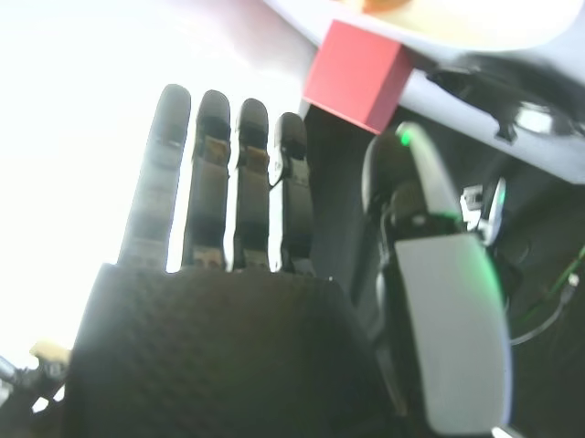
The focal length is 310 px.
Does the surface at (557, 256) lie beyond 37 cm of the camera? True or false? true
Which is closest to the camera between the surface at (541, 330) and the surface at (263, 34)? It's the surface at (263, 34).
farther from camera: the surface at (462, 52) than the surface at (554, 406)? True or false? false
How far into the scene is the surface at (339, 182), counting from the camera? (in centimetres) Maybe 118.4 cm.
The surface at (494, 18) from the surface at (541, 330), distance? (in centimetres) I get 112.4 cm.
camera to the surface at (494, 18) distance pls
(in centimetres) It's 17.4 cm away.
